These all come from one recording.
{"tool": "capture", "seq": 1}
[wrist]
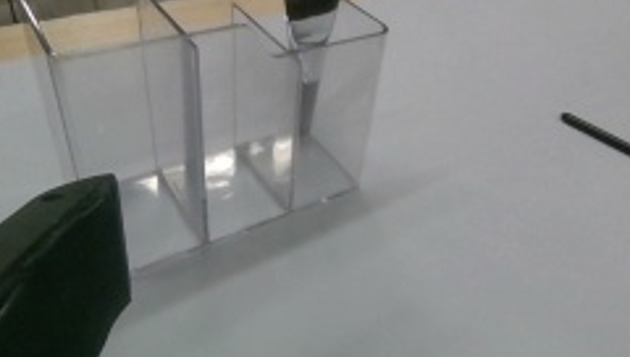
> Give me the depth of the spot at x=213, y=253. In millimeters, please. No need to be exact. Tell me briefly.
245 mm or so.
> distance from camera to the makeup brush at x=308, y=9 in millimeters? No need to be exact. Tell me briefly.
Approximately 191 mm.
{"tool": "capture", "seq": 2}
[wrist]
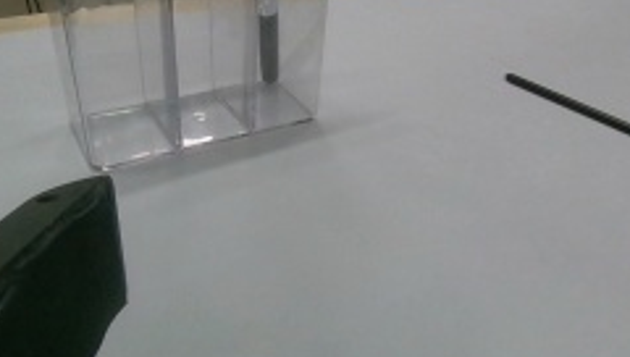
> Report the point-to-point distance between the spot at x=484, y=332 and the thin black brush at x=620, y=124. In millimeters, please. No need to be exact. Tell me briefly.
They're about 205 mm apart.
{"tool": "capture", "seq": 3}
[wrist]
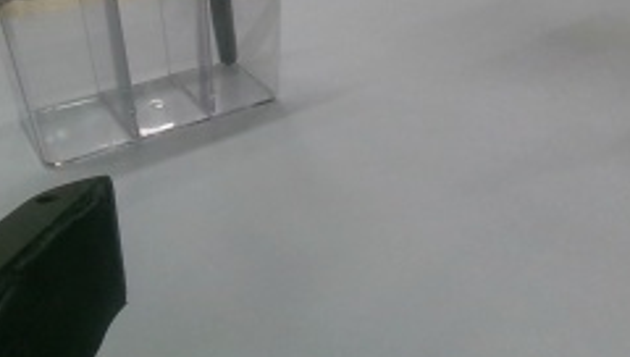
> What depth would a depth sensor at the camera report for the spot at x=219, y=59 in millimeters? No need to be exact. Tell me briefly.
It's roughly 283 mm from the lens.
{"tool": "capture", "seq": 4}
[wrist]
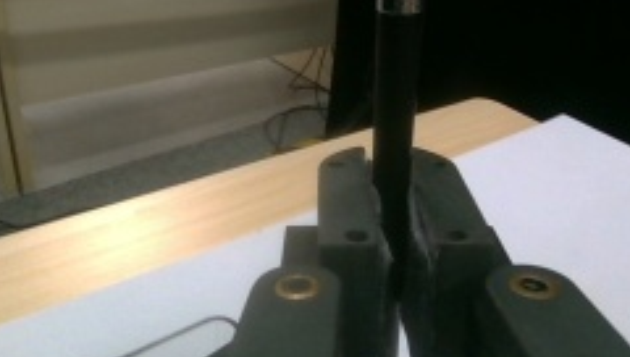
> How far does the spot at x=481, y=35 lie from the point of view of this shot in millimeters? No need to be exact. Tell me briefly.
Approximately 1304 mm.
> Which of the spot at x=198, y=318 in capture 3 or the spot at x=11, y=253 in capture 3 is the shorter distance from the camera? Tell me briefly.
the spot at x=11, y=253 in capture 3
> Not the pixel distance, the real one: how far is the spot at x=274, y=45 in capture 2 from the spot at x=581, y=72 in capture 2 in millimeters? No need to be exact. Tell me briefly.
They're about 252 mm apart.
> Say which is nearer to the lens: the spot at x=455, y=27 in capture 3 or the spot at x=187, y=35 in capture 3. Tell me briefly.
The nearer one is the spot at x=187, y=35 in capture 3.
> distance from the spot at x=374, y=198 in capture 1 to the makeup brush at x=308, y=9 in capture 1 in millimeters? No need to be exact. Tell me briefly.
It's about 116 mm.
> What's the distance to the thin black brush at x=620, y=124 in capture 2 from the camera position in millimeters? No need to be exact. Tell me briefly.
Estimated at 346 mm.
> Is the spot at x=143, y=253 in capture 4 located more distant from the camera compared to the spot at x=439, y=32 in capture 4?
No
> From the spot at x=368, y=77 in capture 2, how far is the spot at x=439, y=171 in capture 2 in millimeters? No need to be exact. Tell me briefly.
Around 110 mm.
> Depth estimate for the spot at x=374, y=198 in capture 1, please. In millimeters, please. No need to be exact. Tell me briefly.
Estimated at 280 mm.
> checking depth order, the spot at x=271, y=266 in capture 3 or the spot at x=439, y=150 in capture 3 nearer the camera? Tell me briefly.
The spot at x=271, y=266 in capture 3 is in front.
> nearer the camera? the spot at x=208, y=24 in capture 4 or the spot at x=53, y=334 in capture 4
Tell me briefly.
I'd say the spot at x=53, y=334 in capture 4.
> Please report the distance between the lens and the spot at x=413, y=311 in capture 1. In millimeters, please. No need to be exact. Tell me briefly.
Maybe 231 mm.
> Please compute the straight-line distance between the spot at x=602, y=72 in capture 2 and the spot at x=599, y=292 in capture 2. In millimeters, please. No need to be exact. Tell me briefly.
My estimate is 242 mm.
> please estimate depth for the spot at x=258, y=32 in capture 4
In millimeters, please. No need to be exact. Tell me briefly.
Depth: 1730 mm.
